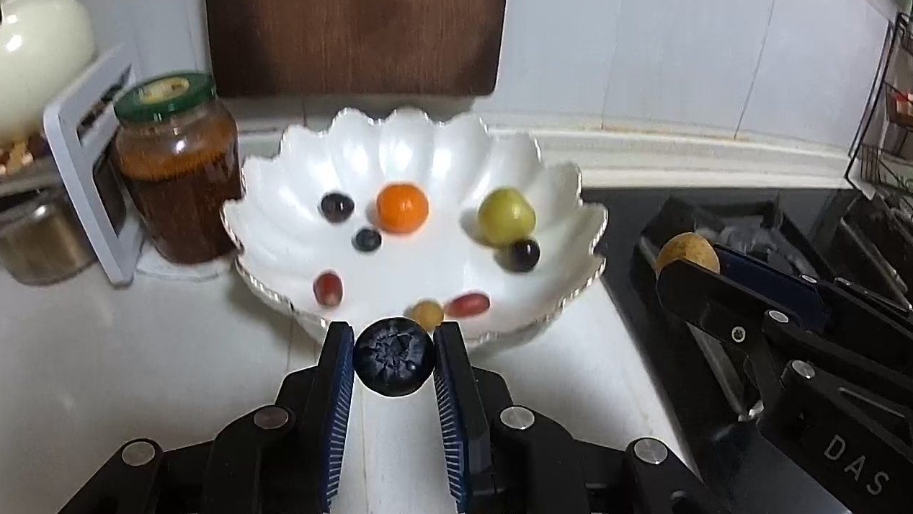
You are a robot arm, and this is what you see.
The blueberry @ x=391, y=351 is roughly 0.022 m across.
The white scalloped dish @ x=283, y=237 and the green-lidded jar @ x=175, y=143 sit about 0.115 m from each other.
